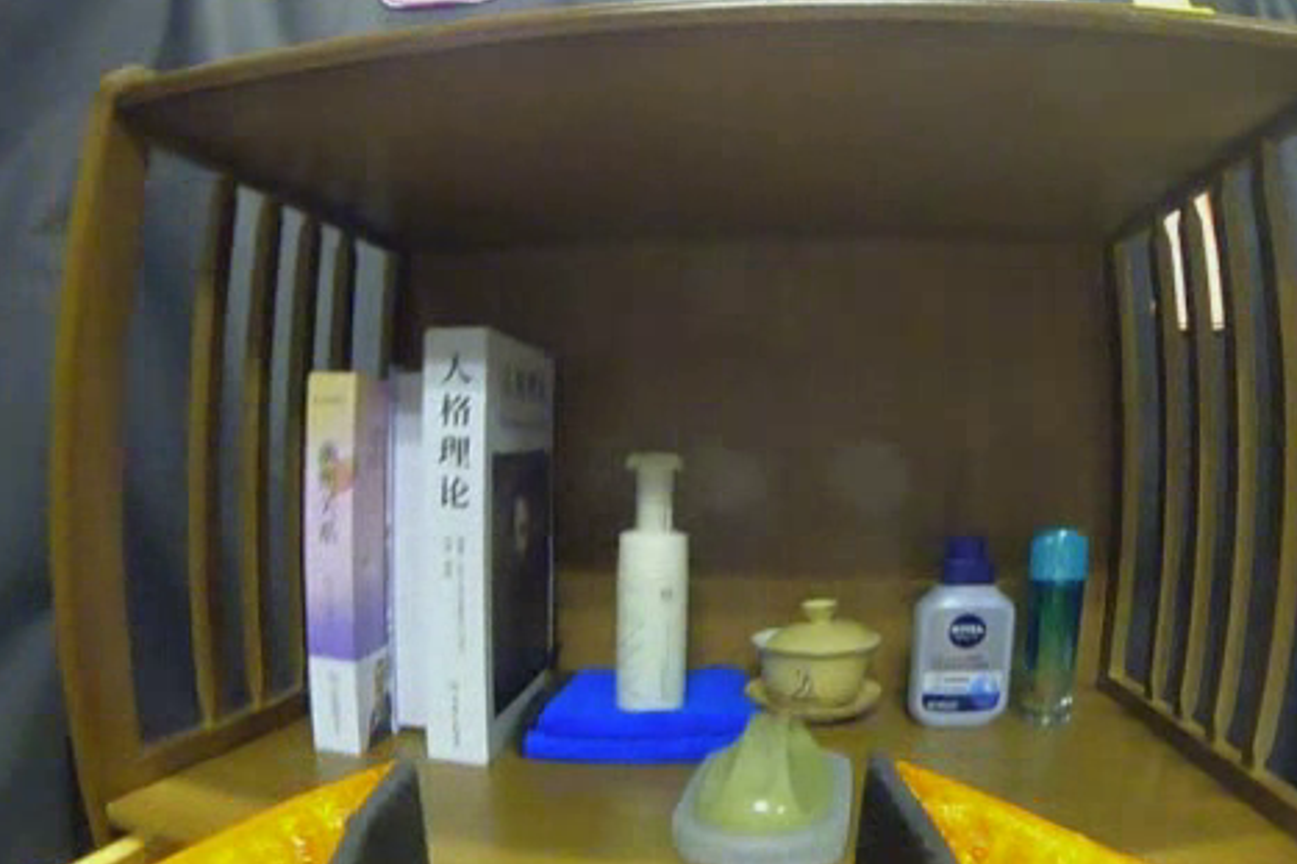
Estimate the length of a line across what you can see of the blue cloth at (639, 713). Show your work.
Real size ≈ 11.6 cm
Edge pixels: (537, 713), (748, 713)
Size in the image = 748 − 537 = 211 px
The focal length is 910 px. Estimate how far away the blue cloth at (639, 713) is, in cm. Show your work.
Depth = focal length × real size / size in the image = 910 × 11.6 / 211 = 50.0 cm
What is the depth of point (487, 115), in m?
0.39
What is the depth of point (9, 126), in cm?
79.6
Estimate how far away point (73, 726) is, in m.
0.32
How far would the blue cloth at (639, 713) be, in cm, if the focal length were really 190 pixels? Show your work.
Depth = focal length × real size / size in the image = 190 × 11.6 / 211 = 10.4 cm
